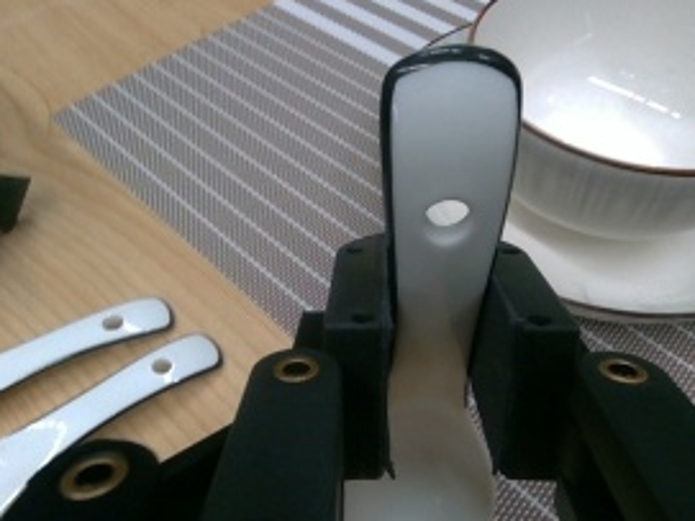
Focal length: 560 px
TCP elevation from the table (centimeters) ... 8.9
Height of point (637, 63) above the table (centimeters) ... 5.2
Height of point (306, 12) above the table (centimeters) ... 0.0
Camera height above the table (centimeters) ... 18.3
